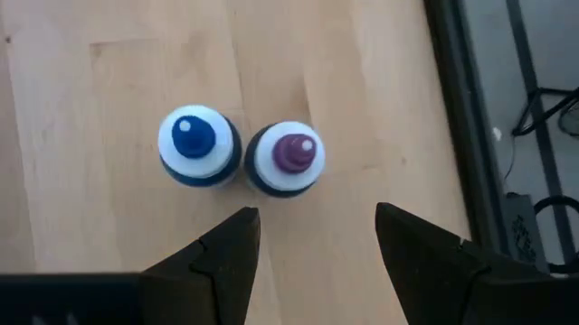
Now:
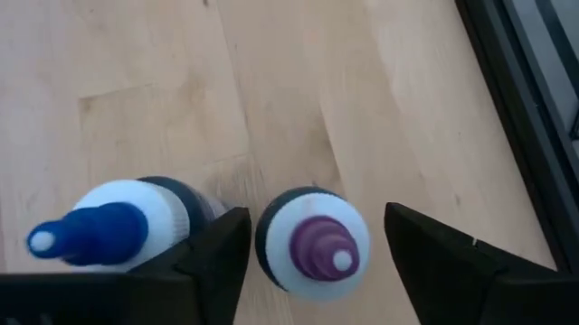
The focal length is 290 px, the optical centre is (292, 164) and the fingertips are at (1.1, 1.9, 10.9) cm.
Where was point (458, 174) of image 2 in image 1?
[406, 141]
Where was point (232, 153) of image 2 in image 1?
[227, 106]
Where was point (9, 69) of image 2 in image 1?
[21, 7]
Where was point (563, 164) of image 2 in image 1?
[481, 144]
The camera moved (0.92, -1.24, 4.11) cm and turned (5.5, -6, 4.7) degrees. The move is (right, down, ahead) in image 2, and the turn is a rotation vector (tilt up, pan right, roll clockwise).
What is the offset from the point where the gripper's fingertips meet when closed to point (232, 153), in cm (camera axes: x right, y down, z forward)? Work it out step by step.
In image 1: (227, 106)
Lens distortion: small
With the camera's turn undone = (227, 106) rotated by (-5.5, 6, -4.7) degrees = (256, 139)
Disparity in x = 256 - 232 = 24 px
Pixels from centre = 256 - 292 = -36 px
Depth = (focal length * move right - pixels from centre * move ahead) / disparity = (290 * 0.92 - (-36) * 4.11) / 24 = (266.8 - (-147.96)) / 24 = 414.76 / 24 = 17.3 cm
Right of the camera = (x - centre x) * depth / focal length = (232 - 292) * 17.3 / 290 = -3.6 cm
Down from the camera = (y - centre y) * depth / focal length = (153 - 164) * 17.3 / 290 = -0.7 cm
From the fingertips = (right, down, depth) - fingertips = (-3.6, -0.7, 17.3) - (1.1, 1.9, 10.9) = (-4.7, -2.6, 6.4) cm
Between the fingers? no
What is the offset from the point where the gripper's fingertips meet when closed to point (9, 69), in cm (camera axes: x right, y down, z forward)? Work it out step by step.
In image 1: (21, 7)
Lens distortion: small
With the camera's turn undone = (21, 7) rotated by (-5.5, 6, -4.7) degrees = (73, 71)
Disparity in x = 73 - 9 = 64 px
Pixels from centre = 73 - 292 = -219 px
Depth = (focal length * move right - pixels from centre * move ahead) / disparity = (290 * 0.92 - (-219) * 4.11) / 64 = (266.8 - (-900.09)) / 64 = 1166.89 / 64 = 18.2 cm
Right of the camera ≈ -18.0 cm
Down from the camera ≈ -6.0 cm
From the fingertips = (right, down, depth) - fingertips = (-18.0, -6.0, 18.2) - (1.1, 1.9, 10.9) = (-19.1, -7.9, 7.3) cm
Between the fingers? no
